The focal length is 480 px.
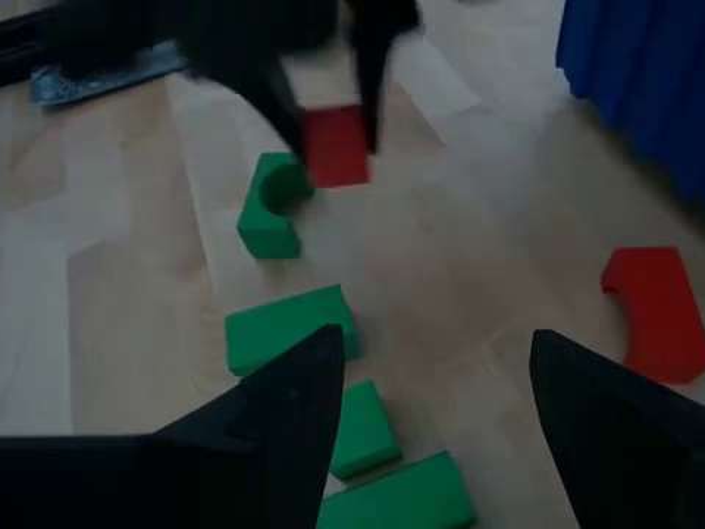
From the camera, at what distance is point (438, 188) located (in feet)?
1.000

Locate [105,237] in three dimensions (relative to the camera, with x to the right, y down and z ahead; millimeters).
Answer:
(-163, -18, 328)

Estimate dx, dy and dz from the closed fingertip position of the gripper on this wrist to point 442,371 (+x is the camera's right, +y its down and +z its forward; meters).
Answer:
(0.027, 0.035, 0.131)

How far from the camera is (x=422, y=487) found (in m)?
0.198

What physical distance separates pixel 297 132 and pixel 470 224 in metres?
0.119

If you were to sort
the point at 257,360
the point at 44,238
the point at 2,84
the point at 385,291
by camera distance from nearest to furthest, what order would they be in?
1. the point at 257,360
2. the point at 385,291
3. the point at 44,238
4. the point at 2,84

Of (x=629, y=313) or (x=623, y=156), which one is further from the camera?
(x=623, y=156)

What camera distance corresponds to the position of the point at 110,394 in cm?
26.4

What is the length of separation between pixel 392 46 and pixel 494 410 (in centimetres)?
17.1

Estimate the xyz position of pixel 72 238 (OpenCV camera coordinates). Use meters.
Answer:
(-0.186, -0.017, 0.332)

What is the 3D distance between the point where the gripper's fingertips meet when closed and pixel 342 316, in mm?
128

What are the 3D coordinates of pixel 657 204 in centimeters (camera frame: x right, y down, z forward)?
(18.3, -3.6, 27.1)

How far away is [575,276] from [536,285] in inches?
0.87

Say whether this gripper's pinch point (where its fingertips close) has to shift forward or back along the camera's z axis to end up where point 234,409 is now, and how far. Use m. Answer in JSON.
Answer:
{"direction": "back", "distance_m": 0.039}

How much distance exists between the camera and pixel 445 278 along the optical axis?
0.268 metres

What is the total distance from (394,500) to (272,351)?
0.281ft

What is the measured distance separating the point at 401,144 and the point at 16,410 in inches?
10.84

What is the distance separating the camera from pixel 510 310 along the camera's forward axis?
0.821ft

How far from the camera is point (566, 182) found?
29.1cm

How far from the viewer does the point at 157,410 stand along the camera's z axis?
25.4cm

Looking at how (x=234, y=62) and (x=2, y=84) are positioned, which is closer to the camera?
(x=234, y=62)

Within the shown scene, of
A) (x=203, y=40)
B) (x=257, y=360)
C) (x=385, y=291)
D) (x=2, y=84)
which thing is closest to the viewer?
(x=203, y=40)

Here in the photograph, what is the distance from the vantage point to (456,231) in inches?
11.20

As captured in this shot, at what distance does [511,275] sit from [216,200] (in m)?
0.199

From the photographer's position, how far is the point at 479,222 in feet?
0.935

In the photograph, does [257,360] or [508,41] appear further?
[508,41]

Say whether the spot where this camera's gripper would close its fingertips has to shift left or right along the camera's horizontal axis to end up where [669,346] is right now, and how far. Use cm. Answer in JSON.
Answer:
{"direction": "right", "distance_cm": 12.0}
